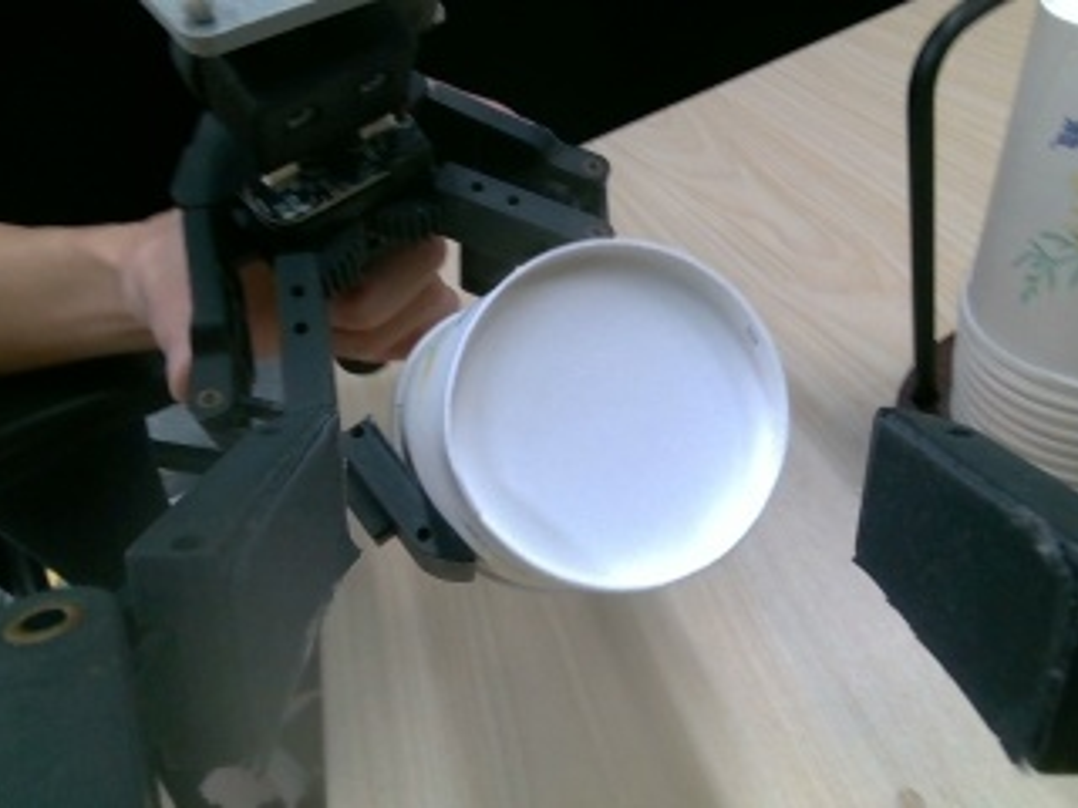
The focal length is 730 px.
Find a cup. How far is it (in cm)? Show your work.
Position in the image: (591, 395)
Opposite edges: (505, 282), (705, 565)
Apparent size = √((705 - 505)² + (565 - 282)²) = 347 px
True size ≈ 5.1 cm
Distance from the camera = focal length × true size / apparent size = 730 × 5.1 / 347 = 10.7 cm
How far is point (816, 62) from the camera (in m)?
0.456
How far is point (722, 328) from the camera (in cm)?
11.5
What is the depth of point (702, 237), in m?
0.364
